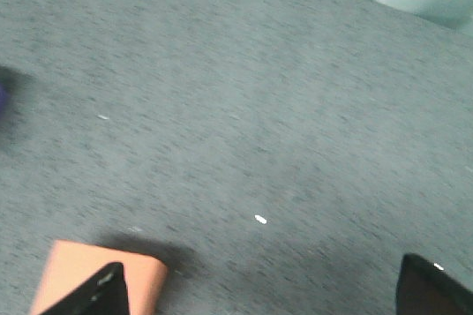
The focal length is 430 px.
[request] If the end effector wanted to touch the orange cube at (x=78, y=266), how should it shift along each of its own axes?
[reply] left by 4.3 inches, then down by 2.7 inches, then forward by 4.6 inches
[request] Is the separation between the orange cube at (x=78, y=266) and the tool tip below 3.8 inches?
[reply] no
